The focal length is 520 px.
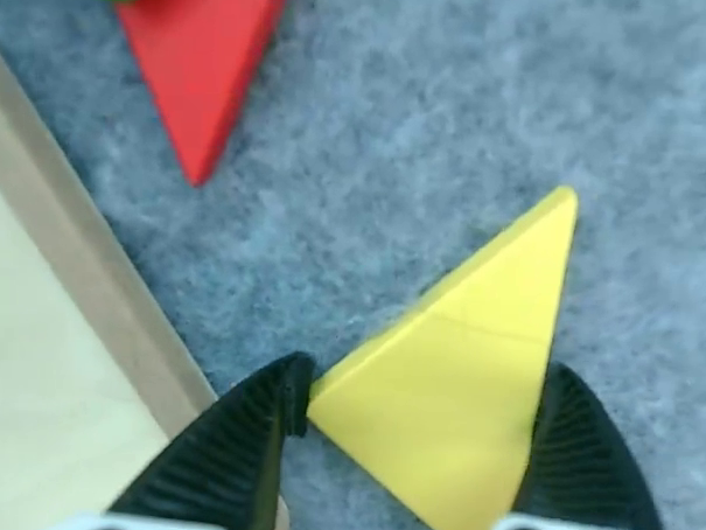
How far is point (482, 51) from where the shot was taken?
0.09m

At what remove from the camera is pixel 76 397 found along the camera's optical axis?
4.75 inches

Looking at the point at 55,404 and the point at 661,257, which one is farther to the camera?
the point at 55,404

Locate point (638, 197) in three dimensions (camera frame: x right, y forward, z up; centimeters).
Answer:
(5.4, 9.8, 1.3)

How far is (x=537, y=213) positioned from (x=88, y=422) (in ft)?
0.36

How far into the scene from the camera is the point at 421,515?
119mm

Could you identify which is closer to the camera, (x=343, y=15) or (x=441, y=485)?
(x=343, y=15)

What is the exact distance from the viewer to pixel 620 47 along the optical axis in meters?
0.09

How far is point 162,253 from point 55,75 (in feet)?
0.12

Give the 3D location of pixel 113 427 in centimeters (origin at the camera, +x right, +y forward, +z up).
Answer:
(-5.5, 12.3, -3.7)

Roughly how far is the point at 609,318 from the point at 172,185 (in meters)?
0.09

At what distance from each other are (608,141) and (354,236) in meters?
0.05

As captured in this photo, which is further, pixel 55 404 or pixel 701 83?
pixel 55 404

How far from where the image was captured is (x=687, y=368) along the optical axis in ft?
0.36

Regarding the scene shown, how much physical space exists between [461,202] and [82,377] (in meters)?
0.09

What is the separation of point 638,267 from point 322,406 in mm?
69

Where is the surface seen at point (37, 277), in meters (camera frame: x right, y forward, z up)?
(-0.064, 0.109, -0.003)

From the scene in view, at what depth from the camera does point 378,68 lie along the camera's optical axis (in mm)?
92

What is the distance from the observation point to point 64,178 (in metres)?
0.10

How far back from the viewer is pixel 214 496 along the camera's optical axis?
8.1 cm

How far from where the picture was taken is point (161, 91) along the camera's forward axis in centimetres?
8.8
